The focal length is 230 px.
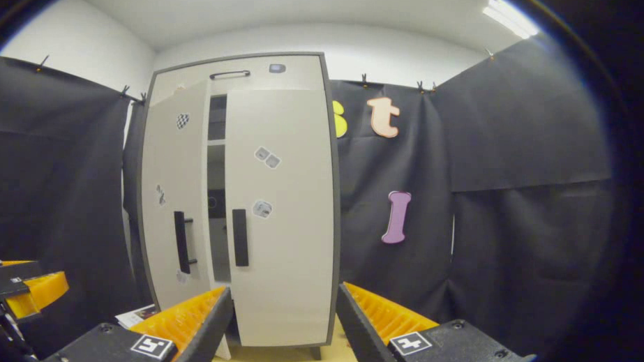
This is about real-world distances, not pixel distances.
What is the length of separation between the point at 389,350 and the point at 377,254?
3.527 feet

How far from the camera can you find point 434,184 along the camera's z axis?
1.117 metres

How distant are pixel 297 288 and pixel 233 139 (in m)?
0.403

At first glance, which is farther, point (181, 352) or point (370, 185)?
point (370, 185)

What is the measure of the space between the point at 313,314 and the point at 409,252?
77.2 cm

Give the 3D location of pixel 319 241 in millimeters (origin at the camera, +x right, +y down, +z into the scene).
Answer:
(-3, 151, 477)

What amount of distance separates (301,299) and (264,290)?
0.093m

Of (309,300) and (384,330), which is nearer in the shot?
(384,330)

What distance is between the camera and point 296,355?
51.8 cm

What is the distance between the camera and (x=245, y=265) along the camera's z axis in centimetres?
41.1

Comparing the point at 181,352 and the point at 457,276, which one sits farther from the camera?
the point at 457,276

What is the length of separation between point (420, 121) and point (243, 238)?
1192 millimetres

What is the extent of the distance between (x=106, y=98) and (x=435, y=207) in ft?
6.413

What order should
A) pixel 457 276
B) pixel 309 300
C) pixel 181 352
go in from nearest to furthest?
1. pixel 181 352
2. pixel 309 300
3. pixel 457 276

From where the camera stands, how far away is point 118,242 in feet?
2.554

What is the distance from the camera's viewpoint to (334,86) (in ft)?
3.875

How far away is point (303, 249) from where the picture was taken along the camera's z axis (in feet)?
1.522

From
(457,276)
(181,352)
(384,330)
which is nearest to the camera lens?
(181,352)

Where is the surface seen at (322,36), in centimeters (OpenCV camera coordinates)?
(7.9, -124.4, 136.4)

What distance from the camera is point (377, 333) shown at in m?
0.082

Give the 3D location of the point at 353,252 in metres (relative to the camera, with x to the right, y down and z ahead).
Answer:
(0.167, 0.395, 1.049)

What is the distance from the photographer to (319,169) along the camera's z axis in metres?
0.491

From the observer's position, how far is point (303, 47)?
134.4 cm
